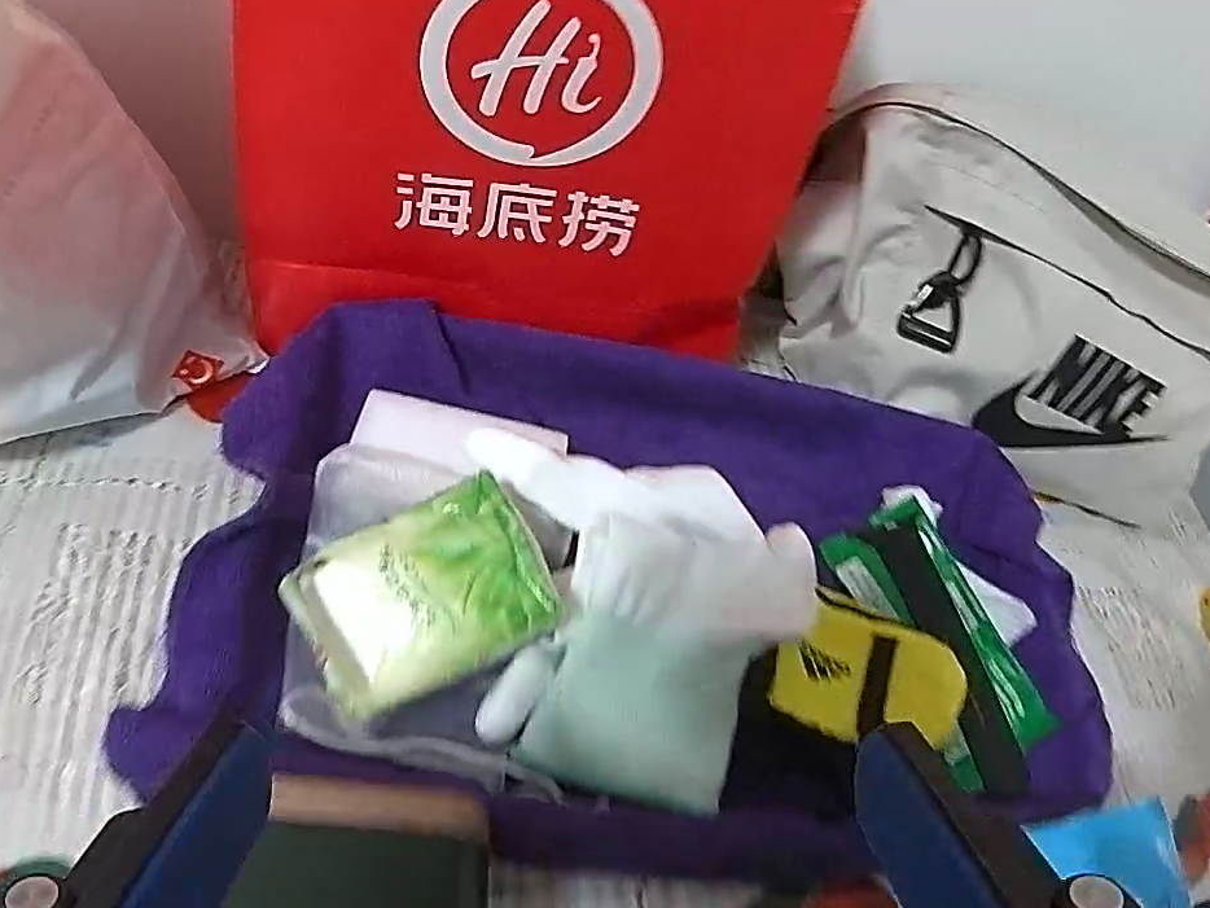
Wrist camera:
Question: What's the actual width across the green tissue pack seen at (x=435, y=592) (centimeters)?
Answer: 7.6 centimeters

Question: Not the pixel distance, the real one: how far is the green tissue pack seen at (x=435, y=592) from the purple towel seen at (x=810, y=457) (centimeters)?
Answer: 21.4 centimeters

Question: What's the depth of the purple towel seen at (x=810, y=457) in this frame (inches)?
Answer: 14.6 inches

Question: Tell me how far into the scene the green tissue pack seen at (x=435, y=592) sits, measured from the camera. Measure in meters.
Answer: 0.233 meters

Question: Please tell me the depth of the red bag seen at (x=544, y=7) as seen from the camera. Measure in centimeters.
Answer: 23.2 centimeters

